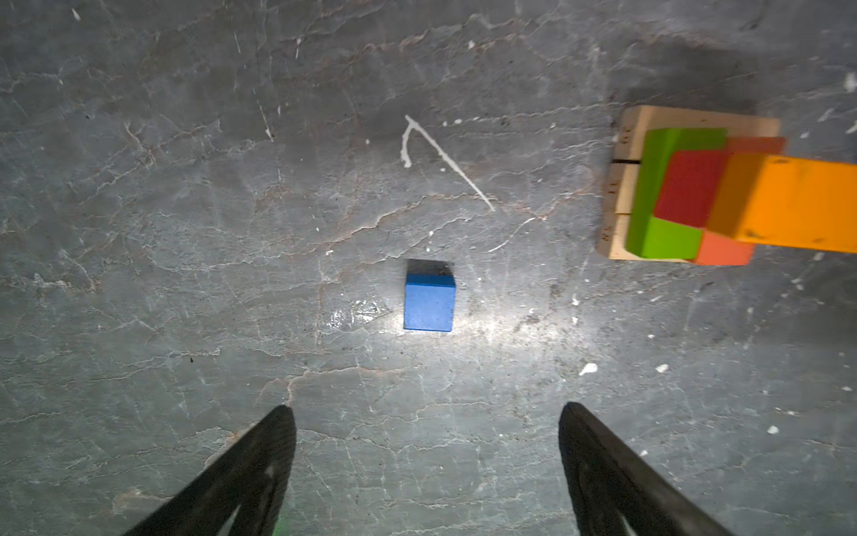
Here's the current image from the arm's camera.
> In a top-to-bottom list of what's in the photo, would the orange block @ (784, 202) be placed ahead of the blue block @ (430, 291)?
yes
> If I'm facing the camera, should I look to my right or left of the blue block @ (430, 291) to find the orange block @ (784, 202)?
left
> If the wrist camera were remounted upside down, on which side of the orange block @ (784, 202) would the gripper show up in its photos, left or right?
right
